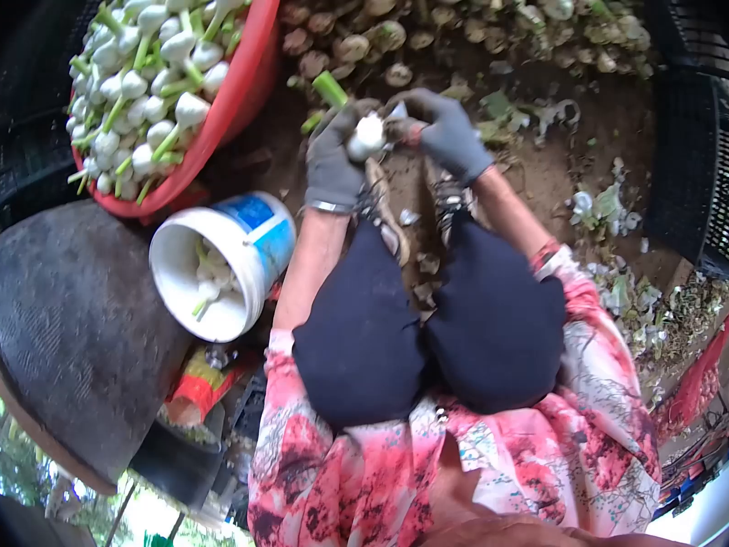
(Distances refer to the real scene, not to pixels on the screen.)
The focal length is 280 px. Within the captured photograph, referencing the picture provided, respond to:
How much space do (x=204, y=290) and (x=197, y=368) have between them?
22.9cm

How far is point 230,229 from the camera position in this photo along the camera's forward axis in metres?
0.43

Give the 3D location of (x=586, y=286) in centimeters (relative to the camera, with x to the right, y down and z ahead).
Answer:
(25.5, 1.2, 24.9)

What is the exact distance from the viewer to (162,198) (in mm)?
365

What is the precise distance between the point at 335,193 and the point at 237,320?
1.346 ft

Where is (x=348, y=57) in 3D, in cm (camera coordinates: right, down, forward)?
(-2.8, -35.1, 35.5)

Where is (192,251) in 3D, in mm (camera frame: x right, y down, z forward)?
(-392, -53, 553)

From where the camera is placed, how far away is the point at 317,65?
0.39m

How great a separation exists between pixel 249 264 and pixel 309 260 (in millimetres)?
169

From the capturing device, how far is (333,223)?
32.6 centimetres

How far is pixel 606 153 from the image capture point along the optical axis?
39.4cm

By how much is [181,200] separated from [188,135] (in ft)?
0.95

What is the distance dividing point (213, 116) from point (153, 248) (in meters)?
0.31

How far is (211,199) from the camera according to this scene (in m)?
0.59

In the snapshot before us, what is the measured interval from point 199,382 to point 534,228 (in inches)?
29.83

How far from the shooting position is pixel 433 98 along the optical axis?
0.26 m

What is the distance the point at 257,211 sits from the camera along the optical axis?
1.763ft

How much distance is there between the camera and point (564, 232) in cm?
51.7
